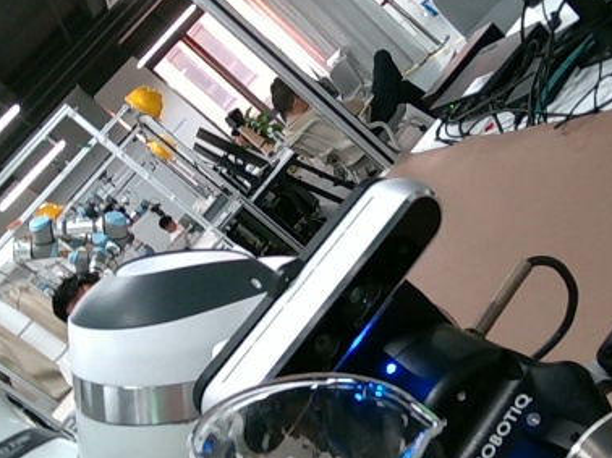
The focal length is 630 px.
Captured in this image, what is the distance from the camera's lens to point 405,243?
23.8cm

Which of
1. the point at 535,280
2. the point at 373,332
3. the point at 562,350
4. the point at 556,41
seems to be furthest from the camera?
the point at 556,41

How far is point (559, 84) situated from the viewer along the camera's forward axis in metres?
0.935

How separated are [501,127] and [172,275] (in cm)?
83.6

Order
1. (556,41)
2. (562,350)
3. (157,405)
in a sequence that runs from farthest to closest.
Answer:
(556,41) → (562,350) → (157,405)

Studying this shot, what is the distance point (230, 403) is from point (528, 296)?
510 millimetres

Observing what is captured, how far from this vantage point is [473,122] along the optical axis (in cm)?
115.6

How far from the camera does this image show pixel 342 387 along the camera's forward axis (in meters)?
0.159

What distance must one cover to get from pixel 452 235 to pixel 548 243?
23.3cm

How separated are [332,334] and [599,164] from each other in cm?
54.2

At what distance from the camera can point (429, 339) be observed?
0.257 meters

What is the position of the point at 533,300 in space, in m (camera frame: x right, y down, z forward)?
(0.221, 0.069, 0.591)

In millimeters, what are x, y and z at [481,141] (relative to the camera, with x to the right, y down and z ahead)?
(301, -149, 1052)

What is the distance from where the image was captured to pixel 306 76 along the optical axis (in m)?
1.405

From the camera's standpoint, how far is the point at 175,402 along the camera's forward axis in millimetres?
298

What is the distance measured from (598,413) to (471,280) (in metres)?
0.518

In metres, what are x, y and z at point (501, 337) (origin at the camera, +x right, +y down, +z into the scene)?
(0.189, 0.105, 0.592)

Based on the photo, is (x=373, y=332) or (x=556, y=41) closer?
(x=373, y=332)

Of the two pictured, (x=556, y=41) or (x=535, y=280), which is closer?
(x=535, y=280)

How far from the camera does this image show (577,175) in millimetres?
689

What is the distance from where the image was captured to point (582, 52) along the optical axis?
0.926m

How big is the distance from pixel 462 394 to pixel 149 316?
0.498 feet

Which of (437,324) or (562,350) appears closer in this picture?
(437,324)
